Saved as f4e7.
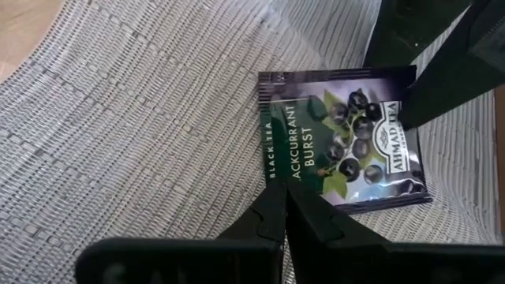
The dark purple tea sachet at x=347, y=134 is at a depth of 0.122m.
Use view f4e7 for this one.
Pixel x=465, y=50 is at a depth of 0.091m.
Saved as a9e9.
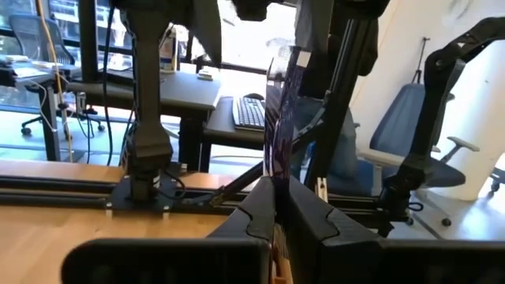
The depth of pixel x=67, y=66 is 1.945m.
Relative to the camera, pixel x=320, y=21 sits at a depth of 0.137m.
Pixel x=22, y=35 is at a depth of 2.414m.
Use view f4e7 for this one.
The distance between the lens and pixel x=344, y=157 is 0.122m.
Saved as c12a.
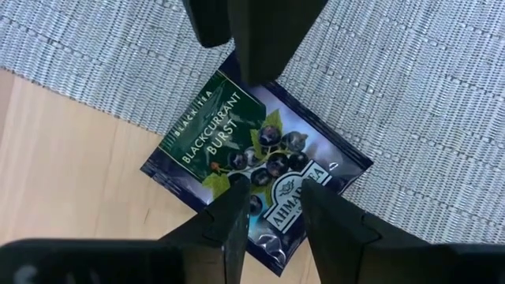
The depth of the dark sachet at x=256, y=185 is 0.107m.
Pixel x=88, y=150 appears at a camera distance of 0.111m.
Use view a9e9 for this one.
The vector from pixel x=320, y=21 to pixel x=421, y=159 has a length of 0.621m.
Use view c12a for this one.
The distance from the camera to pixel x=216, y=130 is 0.106m.
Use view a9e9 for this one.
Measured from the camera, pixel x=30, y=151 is 2.219m away.
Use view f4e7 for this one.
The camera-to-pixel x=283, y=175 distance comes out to 0.117m.
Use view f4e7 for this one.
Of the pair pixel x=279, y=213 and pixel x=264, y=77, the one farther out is pixel x=264, y=77.
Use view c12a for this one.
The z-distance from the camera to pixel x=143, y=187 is 0.112m.
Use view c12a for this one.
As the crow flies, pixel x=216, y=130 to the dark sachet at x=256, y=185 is 0.028m.
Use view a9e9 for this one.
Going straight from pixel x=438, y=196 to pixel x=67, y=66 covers 3.807m.
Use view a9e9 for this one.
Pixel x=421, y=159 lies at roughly 0.622m from the camera.
